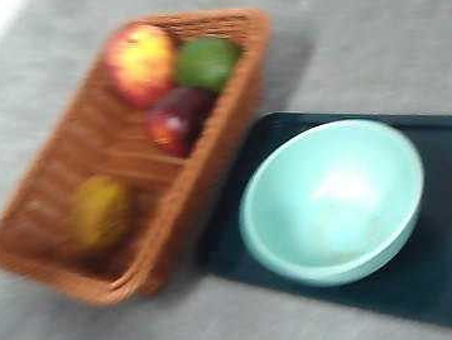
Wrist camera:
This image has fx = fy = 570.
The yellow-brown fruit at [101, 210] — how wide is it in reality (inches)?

2.0

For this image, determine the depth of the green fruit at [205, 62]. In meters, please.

0.500

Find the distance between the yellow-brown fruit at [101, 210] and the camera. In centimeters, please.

48.1

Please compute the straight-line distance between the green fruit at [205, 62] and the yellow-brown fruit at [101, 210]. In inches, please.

6.2

